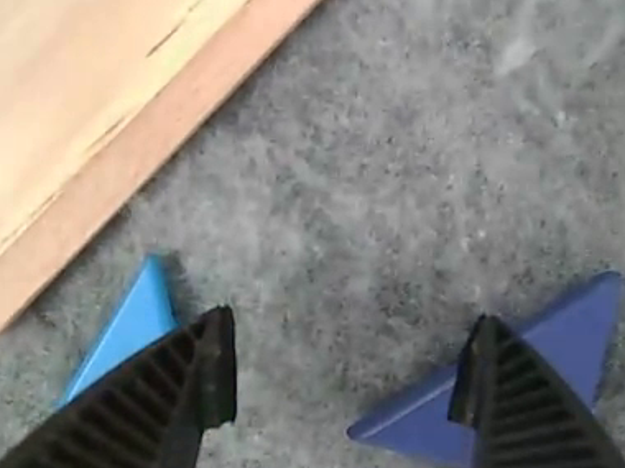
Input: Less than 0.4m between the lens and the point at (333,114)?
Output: Yes
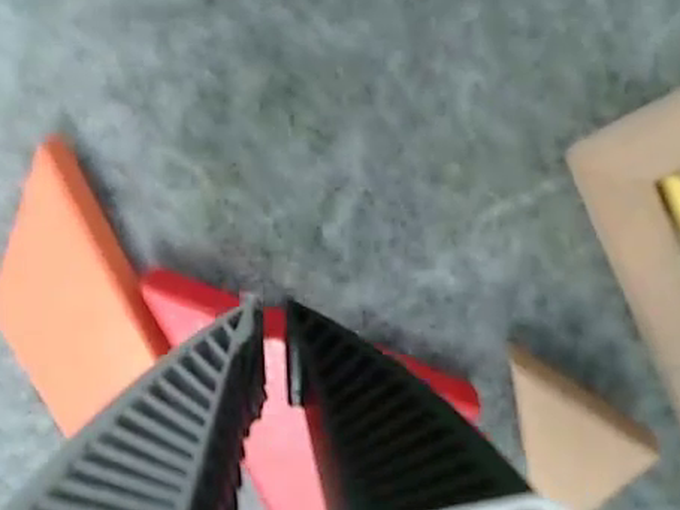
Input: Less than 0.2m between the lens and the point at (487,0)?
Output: Yes
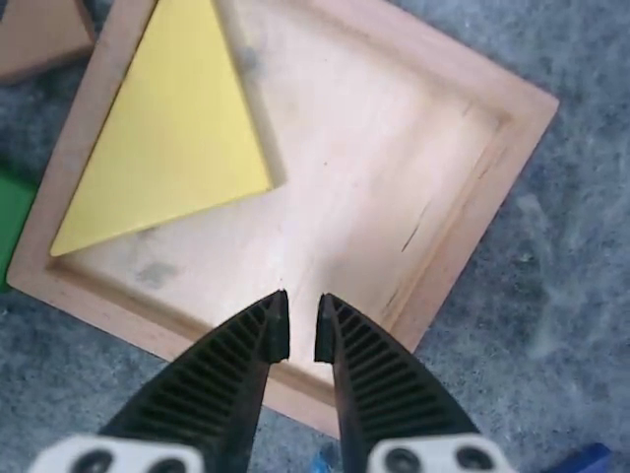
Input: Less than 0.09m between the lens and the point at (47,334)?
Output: No
